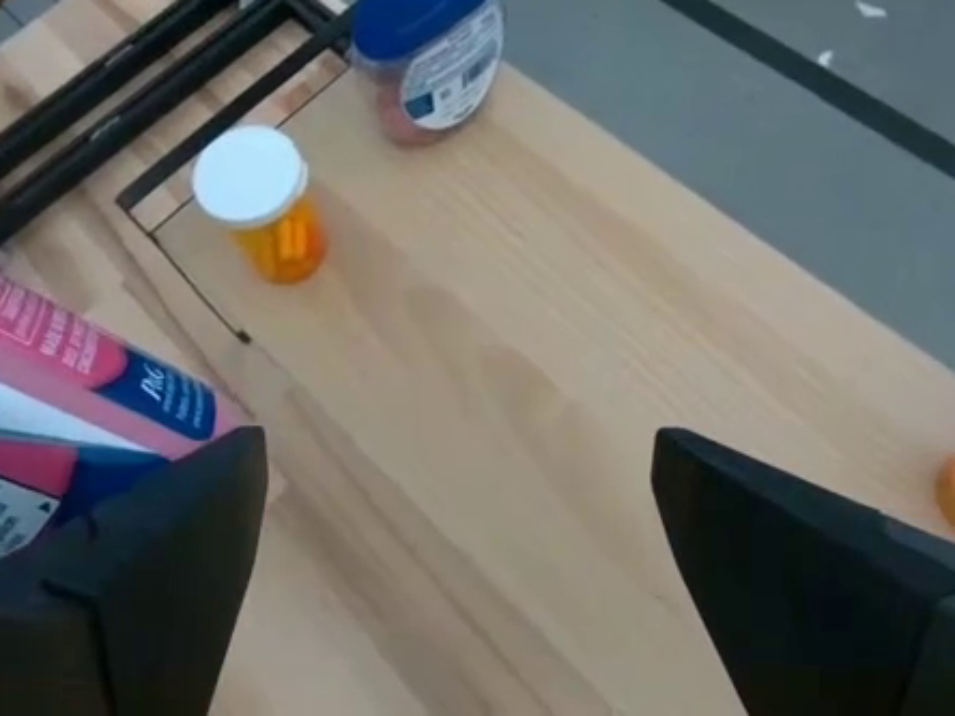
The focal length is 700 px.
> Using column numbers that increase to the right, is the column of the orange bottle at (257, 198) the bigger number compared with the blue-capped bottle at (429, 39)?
No
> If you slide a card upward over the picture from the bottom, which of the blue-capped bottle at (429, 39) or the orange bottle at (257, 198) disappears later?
The blue-capped bottle
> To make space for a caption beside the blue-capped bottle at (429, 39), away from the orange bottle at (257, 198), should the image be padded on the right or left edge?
Right
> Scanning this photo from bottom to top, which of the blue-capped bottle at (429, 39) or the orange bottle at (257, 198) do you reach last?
The blue-capped bottle
